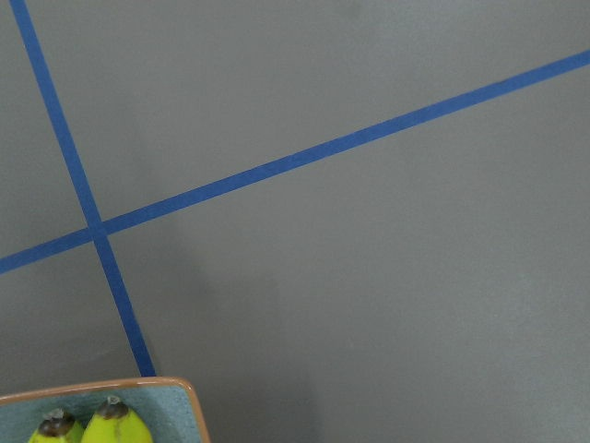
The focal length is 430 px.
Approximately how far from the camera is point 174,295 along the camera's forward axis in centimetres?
30.1

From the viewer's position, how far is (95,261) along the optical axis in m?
0.300

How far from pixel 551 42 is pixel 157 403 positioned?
360 mm

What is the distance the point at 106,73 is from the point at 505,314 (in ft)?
1.088

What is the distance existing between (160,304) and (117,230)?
0.198 ft

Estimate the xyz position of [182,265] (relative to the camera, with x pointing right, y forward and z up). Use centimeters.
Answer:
(-8.0, 30.2, -3.0)

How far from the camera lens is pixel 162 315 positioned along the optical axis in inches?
11.85

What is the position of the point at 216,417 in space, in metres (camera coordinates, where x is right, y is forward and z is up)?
(-0.055, 0.301, -0.137)

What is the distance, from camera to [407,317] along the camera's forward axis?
0.305 metres

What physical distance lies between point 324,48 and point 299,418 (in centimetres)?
26.3

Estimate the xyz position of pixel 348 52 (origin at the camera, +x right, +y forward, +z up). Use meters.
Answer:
(0.038, 0.306, 0.122)

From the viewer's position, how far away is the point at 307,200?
11.97 inches

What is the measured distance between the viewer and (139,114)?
302 mm

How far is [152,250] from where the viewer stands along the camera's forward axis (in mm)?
301

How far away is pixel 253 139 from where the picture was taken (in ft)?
0.996

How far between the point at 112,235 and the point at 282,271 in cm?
12.3

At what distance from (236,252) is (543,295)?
0.730 feet

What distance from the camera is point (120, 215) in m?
0.301
